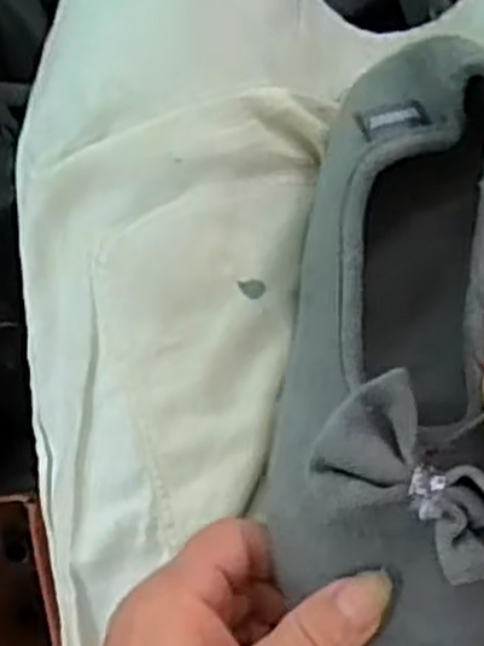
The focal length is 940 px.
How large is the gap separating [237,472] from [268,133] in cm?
13.1

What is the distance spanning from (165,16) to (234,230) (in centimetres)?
8.1

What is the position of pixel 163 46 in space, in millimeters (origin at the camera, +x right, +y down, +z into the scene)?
(-28, -100, 370)

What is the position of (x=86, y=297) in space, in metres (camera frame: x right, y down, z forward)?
(-0.060, -0.009, 0.381)

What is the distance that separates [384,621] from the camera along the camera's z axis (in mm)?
295

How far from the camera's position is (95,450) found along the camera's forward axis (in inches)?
15.10

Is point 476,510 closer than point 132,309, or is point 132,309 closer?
point 476,510

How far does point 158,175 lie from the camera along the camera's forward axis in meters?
0.366

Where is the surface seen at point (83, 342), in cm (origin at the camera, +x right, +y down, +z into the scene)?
(-6.3, 0.9, 38.5)

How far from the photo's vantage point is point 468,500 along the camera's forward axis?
28.1 cm

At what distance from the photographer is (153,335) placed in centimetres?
37.0

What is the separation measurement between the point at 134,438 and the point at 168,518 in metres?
0.034

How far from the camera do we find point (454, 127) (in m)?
0.353

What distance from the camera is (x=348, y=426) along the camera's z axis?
0.293m

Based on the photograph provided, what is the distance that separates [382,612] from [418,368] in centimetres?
9.8

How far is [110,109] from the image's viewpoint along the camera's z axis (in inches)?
14.54

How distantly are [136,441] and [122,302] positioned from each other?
5.4 centimetres

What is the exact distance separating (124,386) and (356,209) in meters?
0.114

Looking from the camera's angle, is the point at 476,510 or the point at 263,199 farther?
the point at 263,199

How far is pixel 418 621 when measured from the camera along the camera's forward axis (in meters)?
0.295
